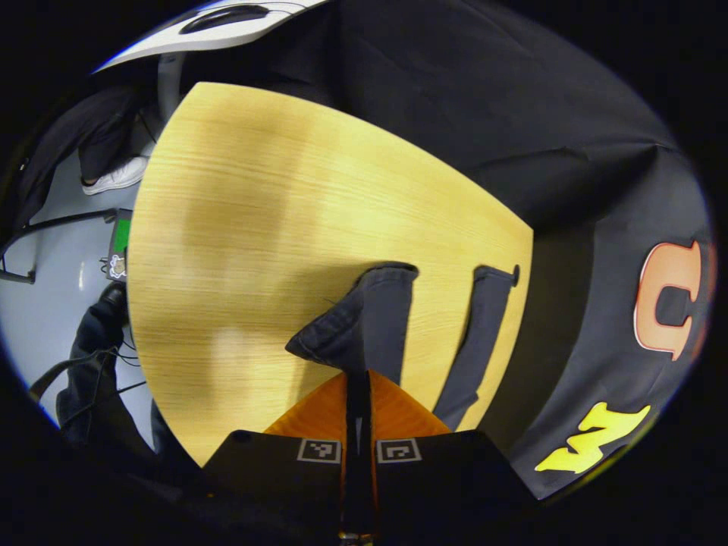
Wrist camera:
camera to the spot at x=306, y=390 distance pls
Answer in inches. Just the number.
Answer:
8.4
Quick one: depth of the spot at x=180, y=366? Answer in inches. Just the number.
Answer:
5.6
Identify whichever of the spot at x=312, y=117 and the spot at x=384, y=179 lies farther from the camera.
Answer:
spot at x=384, y=179
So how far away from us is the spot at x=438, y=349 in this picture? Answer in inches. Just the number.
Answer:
13.2
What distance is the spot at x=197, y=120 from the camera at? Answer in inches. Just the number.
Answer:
4.7
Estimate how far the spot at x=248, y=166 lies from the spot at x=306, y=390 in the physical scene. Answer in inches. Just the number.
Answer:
9.4
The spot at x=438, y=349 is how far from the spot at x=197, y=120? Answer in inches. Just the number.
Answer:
16.6
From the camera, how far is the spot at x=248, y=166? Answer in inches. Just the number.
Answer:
6.2
